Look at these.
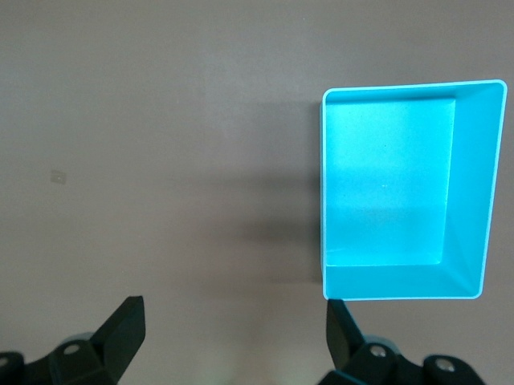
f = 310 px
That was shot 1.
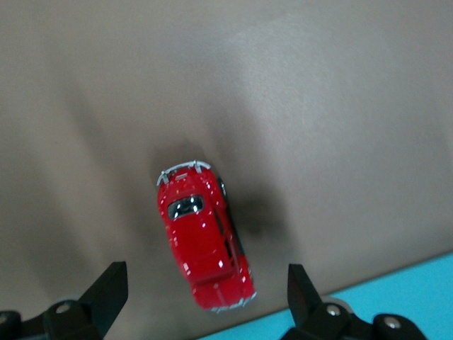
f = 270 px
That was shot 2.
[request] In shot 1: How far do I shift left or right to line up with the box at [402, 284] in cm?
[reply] Roughly 25.6 centimeters to the right.
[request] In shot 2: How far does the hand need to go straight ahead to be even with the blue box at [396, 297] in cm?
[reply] Looks like 3.9 centimeters.
